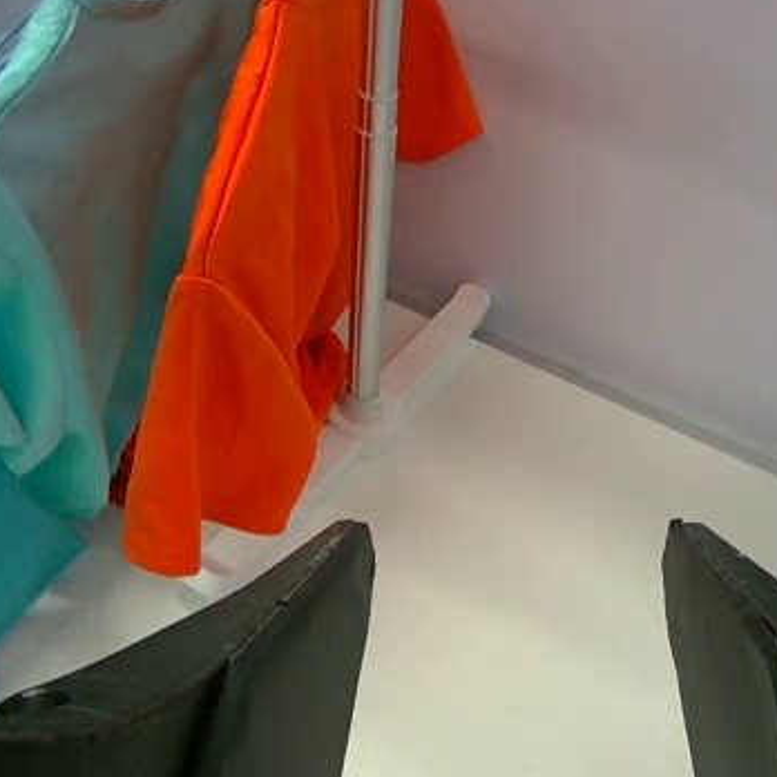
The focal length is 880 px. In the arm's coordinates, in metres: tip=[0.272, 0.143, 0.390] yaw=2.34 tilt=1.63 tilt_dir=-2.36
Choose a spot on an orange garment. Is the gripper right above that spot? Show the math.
Orange garment: pixel (257, 311)
Where the gripper would land: below the picture
Offset right in the picture ≈ -0.090 m
Offset up in the picture ≈ 0.222 m
Picture right, in the arm's axes = (cos(yaw), sin(yaw)) = (cos(2.34), sin(2.34)) = (-0.696, 0.718)
Picture up, in the arm's axes = (-sin(yaw), cos(yaw)) = (-0.718, -0.696)
Move = offset right × picture right + offset up × picture up = -0.090 × (-0.696, 0.718) + 0.222 × (-0.718, -0.696) = (-0.097, -0.219) m
Goal = tip + move = (0.272, 0.143) + (-0.097, -0.219) = (0.175, -0.076) m
Distance to move = √((-0.097)² + (-0.219)²) = 0.240 m
Lined up (within 0.02 m)? 0.240 ≥ 0.02, so no
